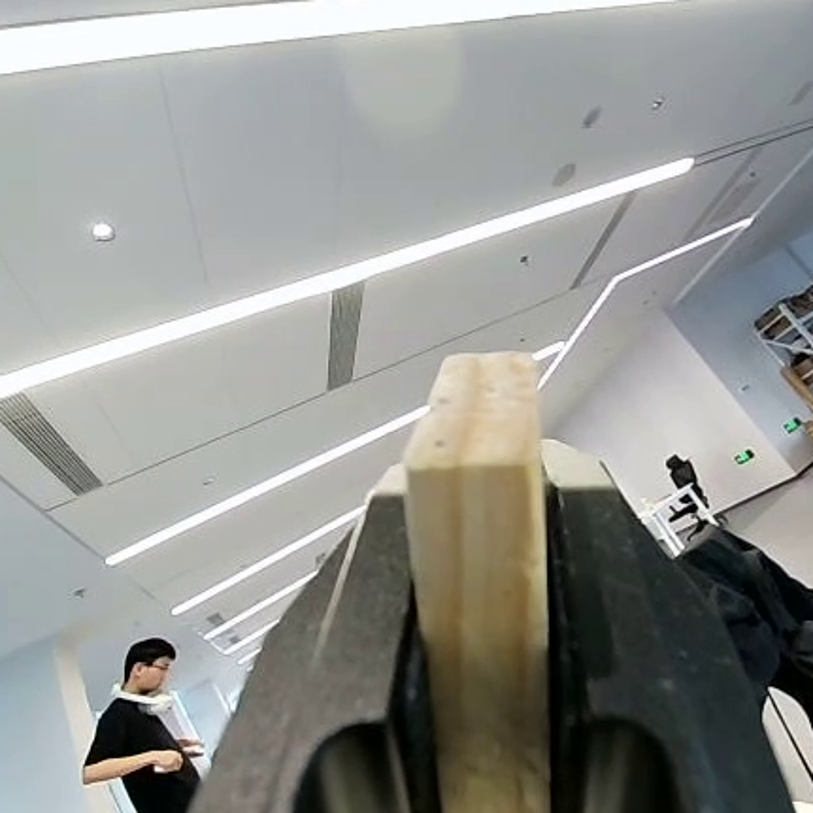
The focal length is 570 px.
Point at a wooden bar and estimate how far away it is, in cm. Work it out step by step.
Location: (474, 476)
Endpoints: (417, 609), (546, 604)
Apparent size = sqrt((546 - 417)^2 + (609 - 604)^2) = 129 px
Real size ≈ 1.4 cm
Depth = focal length * real size / apparent size = 570 * 1.4 / 129 = 6.2 cm
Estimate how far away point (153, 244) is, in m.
2.01
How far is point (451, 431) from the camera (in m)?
0.07
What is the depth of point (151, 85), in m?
1.61
